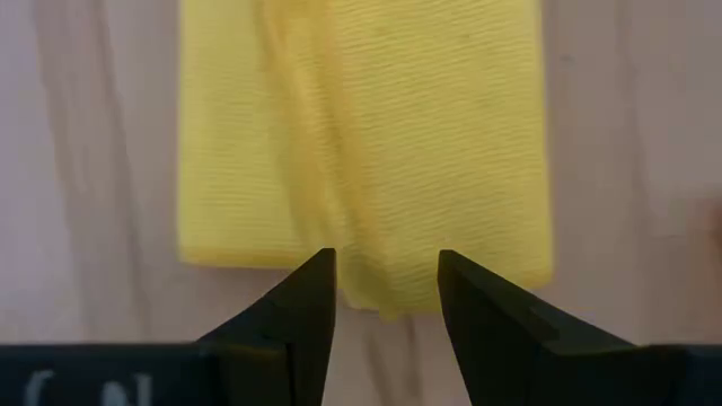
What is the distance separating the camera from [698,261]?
137 mm

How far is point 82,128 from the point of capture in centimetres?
13.2

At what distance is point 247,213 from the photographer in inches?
4.74

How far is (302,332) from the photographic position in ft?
0.214

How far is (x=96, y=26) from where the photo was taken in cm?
13.1

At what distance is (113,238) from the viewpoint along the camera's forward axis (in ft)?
0.436

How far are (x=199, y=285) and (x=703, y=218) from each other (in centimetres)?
19.0

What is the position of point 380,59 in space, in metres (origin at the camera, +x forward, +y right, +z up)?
(0.117, 0.006, 0.046)

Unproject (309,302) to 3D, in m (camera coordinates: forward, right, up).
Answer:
(0.070, -0.010, -0.019)

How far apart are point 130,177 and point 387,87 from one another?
97 millimetres

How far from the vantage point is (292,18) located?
0.119 m

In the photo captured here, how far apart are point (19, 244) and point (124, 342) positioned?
0.169 feet

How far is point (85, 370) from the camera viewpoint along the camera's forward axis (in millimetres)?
37

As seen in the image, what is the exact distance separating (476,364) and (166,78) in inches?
5.36

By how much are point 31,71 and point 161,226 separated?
0.238 feet

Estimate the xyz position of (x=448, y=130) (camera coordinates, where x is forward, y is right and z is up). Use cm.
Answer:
(11.8, 2.8, 2.4)

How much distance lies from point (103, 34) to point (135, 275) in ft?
0.289

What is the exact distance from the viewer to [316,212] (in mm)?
122
